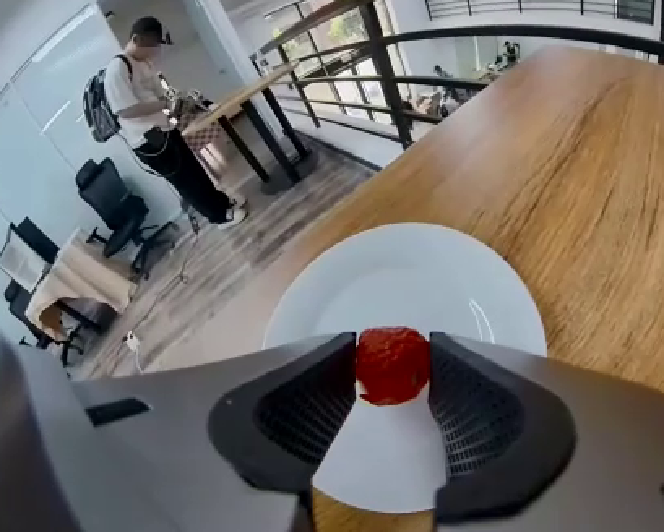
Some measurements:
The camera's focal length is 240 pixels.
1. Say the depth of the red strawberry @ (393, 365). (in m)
0.093 meters
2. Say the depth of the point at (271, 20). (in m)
3.184 meters
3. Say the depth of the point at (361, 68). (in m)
4.313 meters
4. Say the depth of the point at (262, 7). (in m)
2.916 meters
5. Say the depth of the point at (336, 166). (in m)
1.567 meters
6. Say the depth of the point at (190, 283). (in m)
1.549 meters
